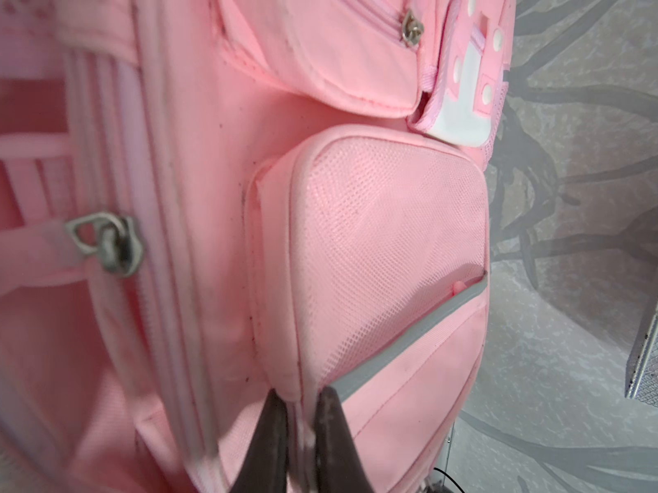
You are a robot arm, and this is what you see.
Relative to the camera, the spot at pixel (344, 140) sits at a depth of 9.0 cm.
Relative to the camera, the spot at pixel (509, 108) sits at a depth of 50.3 cm.
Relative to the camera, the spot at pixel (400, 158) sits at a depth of 12.3 cm.
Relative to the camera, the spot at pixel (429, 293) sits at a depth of 16.8 cm.
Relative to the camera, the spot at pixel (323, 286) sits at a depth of 9.1 cm.
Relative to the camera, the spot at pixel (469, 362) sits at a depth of 23.1 cm.
